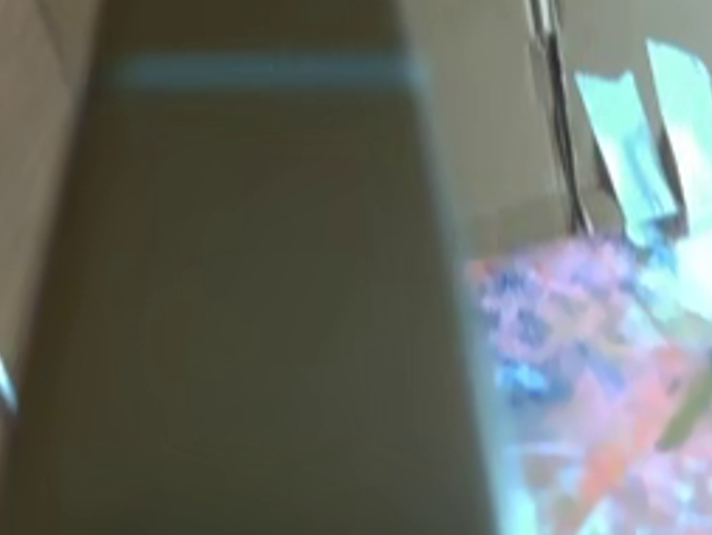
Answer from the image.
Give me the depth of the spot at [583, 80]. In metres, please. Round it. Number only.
0.89
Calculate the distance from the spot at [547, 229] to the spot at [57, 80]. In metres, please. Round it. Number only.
0.52
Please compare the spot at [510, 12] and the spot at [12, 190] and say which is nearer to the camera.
spot at [12, 190]
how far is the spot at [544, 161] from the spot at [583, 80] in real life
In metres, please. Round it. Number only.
0.09
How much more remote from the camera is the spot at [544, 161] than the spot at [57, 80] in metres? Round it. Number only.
0.15
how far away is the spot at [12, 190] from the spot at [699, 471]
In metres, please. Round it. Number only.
0.93
